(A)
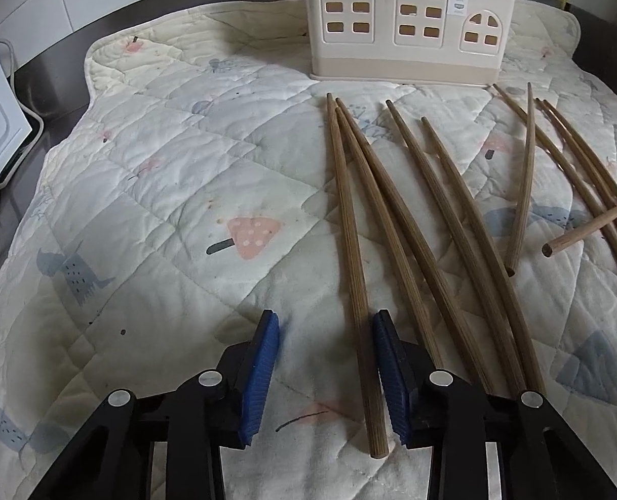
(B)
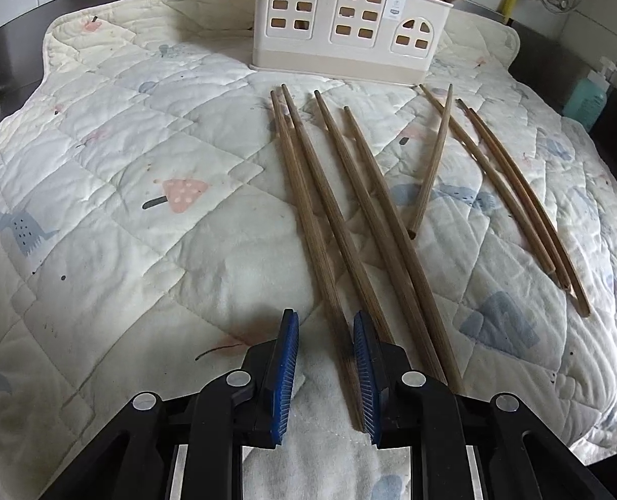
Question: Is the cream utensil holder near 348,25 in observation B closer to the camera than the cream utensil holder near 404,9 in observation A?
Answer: No.

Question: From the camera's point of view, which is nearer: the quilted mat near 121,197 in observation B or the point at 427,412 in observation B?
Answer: The point at 427,412 in observation B.

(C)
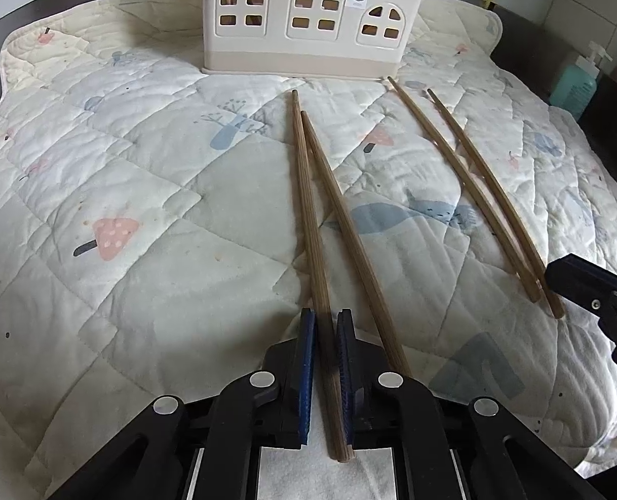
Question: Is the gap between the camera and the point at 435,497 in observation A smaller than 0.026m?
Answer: No.

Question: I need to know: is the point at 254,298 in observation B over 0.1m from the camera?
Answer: Yes.

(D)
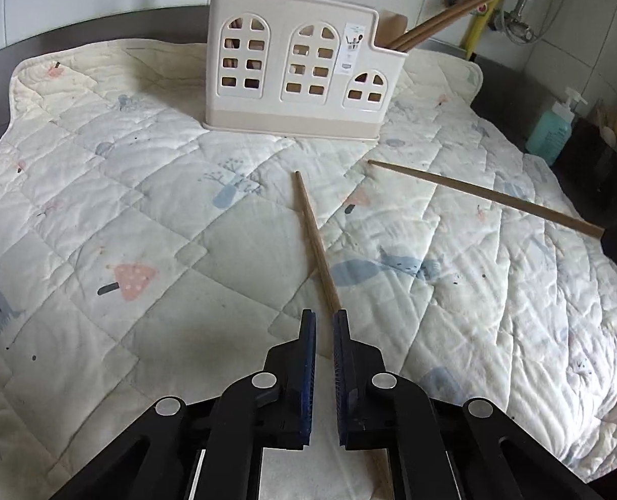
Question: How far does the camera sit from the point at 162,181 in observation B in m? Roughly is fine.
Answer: About 0.17m.

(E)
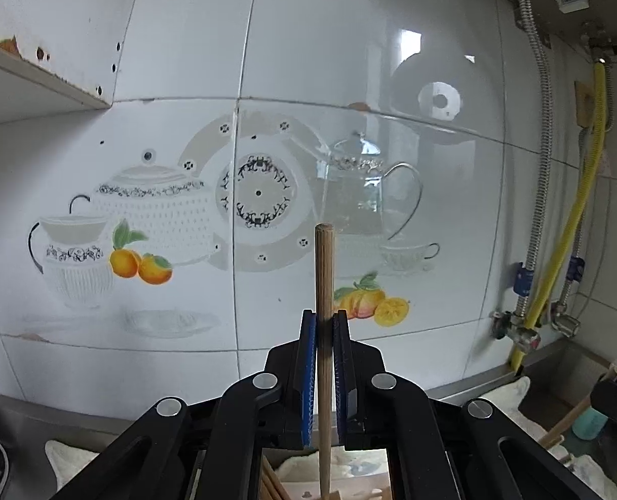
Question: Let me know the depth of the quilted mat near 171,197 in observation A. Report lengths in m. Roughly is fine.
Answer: About 0.18m.

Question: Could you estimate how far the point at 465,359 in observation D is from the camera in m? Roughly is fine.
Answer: About 0.17m.

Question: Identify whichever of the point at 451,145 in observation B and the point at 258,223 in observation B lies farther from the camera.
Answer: The point at 451,145 in observation B.

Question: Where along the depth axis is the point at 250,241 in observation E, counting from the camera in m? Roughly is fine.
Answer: About 0.29m.

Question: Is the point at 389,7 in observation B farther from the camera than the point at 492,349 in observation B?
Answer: Yes.

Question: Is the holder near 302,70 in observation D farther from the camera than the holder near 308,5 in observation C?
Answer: Yes.

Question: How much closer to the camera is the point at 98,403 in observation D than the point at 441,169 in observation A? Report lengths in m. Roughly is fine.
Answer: 0.06m.

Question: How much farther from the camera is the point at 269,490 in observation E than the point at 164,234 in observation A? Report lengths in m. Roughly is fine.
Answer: 0.05m.

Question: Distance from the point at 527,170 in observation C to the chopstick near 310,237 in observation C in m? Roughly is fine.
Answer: About 0.21m.

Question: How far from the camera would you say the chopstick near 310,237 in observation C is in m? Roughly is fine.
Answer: About 0.15m.

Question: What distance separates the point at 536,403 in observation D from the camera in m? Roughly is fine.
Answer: About 0.15m.

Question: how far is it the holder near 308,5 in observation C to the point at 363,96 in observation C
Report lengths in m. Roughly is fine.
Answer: About 0.09m.

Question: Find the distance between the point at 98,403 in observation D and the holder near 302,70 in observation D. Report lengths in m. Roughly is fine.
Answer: About 0.30m.

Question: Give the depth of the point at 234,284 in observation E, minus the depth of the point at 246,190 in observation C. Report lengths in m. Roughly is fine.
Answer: 0.13m.

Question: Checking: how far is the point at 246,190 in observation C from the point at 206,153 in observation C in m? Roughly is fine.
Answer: About 0.04m.

